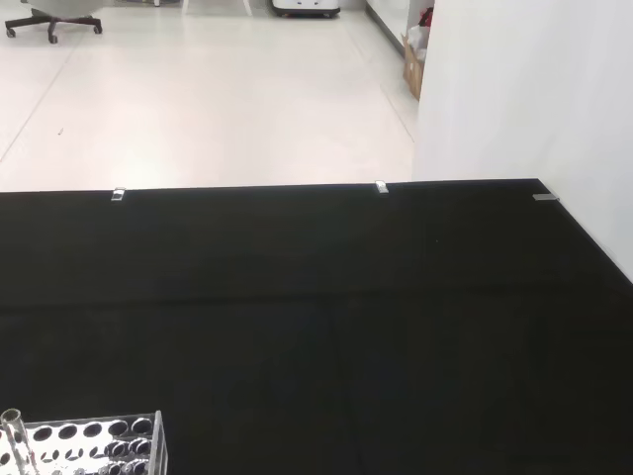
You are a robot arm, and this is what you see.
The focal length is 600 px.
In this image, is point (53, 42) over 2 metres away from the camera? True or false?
True
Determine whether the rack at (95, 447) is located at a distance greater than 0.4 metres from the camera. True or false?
True
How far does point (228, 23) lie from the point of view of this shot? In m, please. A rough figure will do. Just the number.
4.5
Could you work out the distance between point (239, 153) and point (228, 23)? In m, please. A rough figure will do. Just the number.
2.2
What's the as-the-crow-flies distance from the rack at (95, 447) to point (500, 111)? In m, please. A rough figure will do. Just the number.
1.1
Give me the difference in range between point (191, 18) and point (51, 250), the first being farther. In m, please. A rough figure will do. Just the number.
3.6
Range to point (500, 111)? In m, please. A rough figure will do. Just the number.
1.4
